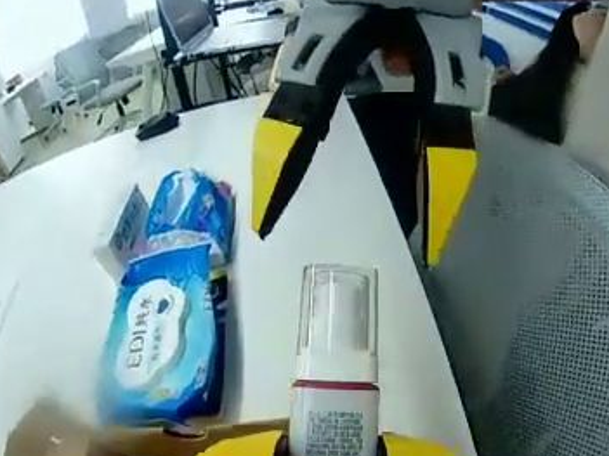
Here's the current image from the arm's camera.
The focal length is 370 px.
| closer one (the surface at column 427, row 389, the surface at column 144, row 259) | the surface at column 427, row 389 |
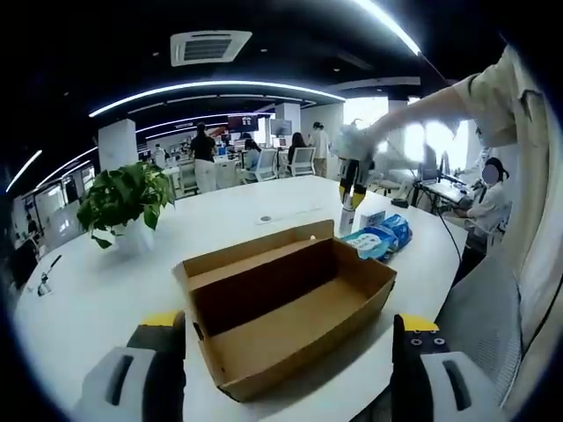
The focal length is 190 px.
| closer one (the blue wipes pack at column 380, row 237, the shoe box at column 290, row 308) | the shoe box |
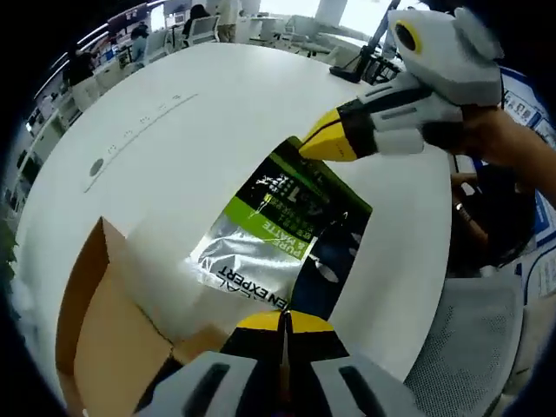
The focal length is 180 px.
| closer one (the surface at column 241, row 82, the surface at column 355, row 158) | the surface at column 355, row 158 |
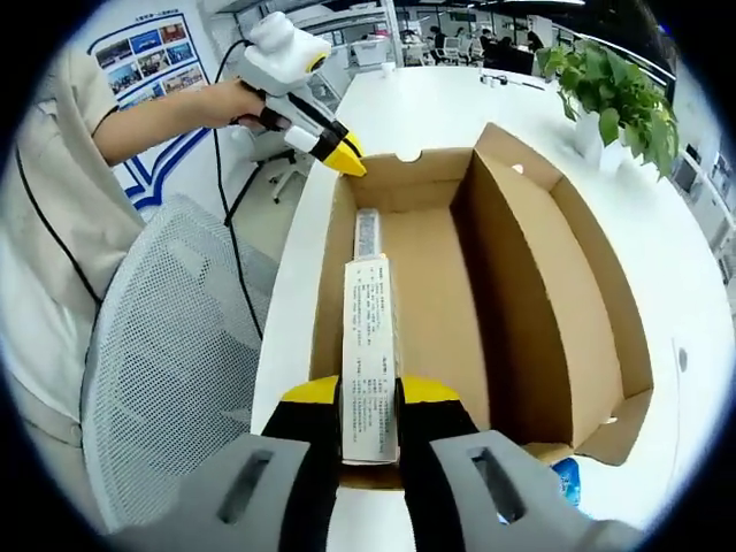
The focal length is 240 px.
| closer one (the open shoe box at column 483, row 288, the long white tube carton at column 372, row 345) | the long white tube carton |
